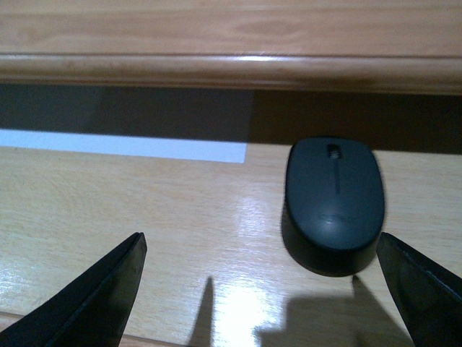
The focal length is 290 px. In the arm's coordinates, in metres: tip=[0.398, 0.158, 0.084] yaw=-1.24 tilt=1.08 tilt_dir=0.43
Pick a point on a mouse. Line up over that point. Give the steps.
Mouse: at (333, 203)
Going straight down, the gripper lands at: (268, 286)
Gap right in the picture: about 0.041 m
Gap up in the picture: about 0.039 m
Picture right, in the arm's axes = (cos(yaw), sin(yaw)) = (cos(-1.24), sin(-1.24)) = (0.325, -0.946)
Picture up, in the arm's axes = (-sin(yaw), cos(yaw)) = (0.946, 0.325)
Move = gap right * picture right + gap up * picture up = 0.041 * (0.325, -0.946) + 0.039 * (0.946, 0.325) = (0.050, -0.026) m
New position = tip + move = (0.398, 0.158) + (0.050, -0.026) = (0.448, 0.132) m
Length of the move = sqrt(0.050^2 + (-0.026)^2) = 0.056 m
Already lined up (within 0.02 m)? 0.056 >= 0.02, so no
